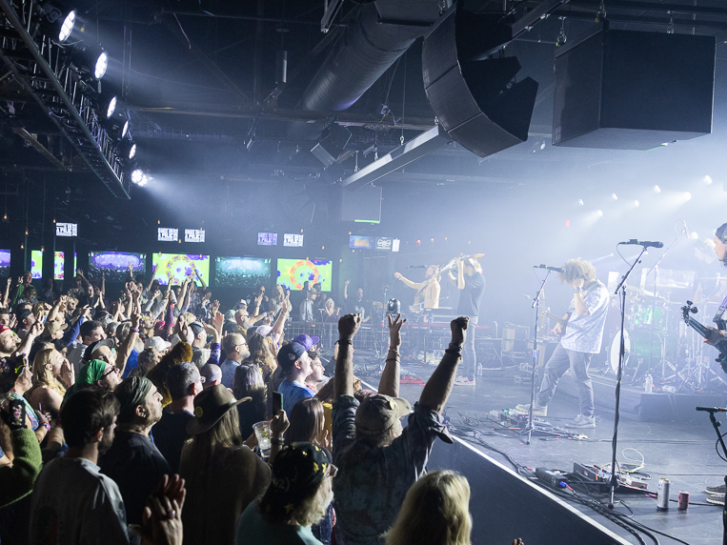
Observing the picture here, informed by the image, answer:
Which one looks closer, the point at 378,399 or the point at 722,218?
the point at 378,399

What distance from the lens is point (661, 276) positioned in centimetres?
1281

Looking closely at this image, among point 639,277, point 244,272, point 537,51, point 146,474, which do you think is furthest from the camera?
point 244,272

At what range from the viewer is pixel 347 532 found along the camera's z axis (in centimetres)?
245

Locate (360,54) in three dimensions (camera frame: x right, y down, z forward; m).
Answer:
(-0.06, -2.17, 6.21)

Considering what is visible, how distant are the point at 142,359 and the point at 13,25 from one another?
2.85 meters

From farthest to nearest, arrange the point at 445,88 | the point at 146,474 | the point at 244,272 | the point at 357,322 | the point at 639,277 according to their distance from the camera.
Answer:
the point at 244,272 → the point at 639,277 → the point at 445,88 → the point at 357,322 → the point at 146,474

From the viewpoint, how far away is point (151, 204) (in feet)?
56.9

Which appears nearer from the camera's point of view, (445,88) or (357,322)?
(357,322)

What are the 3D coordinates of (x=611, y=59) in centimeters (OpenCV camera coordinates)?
(169, -147, 456)

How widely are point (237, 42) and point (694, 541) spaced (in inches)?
305

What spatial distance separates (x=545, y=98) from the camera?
32.8 ft

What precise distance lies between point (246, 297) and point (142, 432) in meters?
15.8

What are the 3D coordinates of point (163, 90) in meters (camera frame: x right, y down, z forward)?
(-3.38, -3.04, 9.90)

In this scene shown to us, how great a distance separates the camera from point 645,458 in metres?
5.70

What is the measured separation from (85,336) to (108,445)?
3.38 metres

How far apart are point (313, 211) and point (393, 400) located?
15567mm

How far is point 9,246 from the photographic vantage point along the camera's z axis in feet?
52.8

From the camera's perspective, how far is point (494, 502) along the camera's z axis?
4.69 m

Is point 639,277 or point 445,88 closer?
point 445,88

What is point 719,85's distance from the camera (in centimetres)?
816

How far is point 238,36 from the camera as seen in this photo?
9035 millimetres

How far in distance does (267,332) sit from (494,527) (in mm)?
3184
